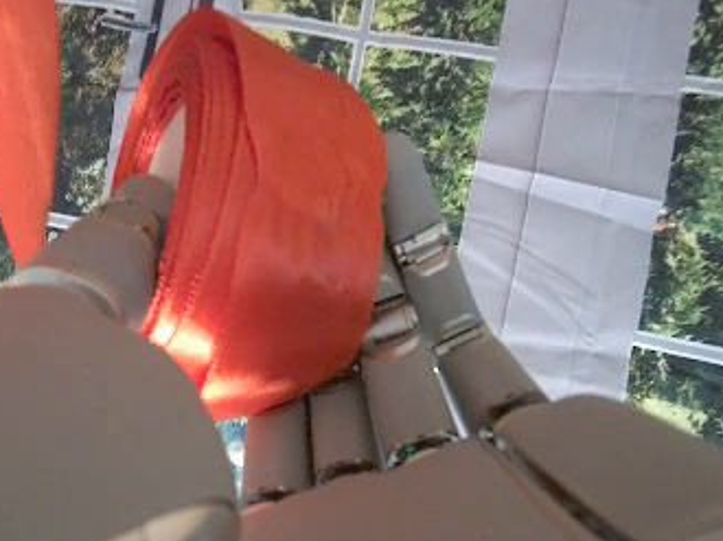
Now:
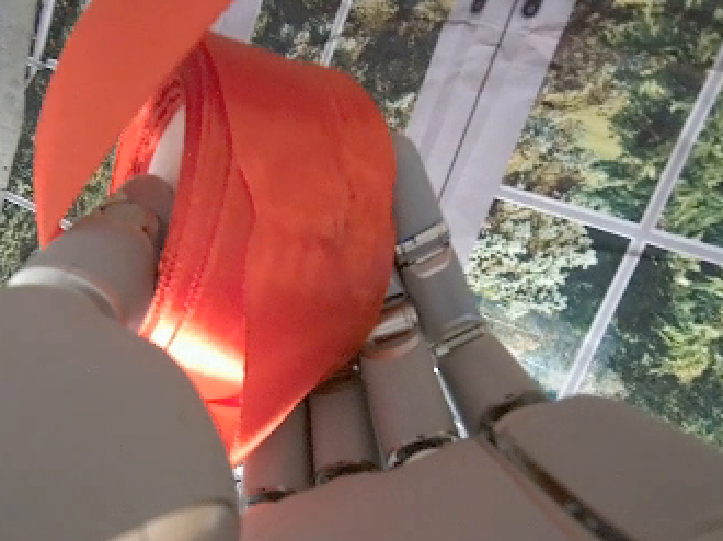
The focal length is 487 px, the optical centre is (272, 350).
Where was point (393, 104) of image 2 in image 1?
[85, 170]
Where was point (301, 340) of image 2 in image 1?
moved
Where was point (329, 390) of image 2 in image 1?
moved
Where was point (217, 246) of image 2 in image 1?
moved
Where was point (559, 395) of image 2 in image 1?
hidden
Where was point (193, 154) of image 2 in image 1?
moved
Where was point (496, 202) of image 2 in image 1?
hidden
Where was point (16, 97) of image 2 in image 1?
out of view
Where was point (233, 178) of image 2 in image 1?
moved
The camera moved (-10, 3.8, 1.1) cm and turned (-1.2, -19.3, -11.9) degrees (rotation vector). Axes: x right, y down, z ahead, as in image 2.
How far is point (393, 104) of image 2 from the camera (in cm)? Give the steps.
Same point in image 1: (85, 170)
Lens distortion: small, but non-square pixels can throw off triangulation
Depth by eye ≈ 48.7 cm
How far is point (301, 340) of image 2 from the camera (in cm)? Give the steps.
Same point in image 1: it moved, so can't triangulate
Depth by eye ≈ 10.7 cm
